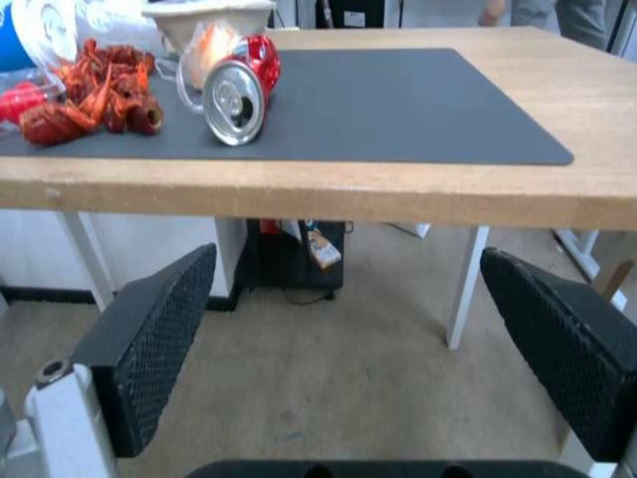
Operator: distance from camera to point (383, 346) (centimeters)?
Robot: 110.3 centimeters
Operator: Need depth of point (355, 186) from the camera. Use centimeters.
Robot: 22.5 centimeters
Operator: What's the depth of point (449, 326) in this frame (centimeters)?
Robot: 107.2 centimeters
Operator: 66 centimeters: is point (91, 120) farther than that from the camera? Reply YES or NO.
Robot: NO
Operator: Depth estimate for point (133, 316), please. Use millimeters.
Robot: 75 millimeters
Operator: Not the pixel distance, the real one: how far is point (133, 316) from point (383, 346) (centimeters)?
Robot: 108.9 centimeters
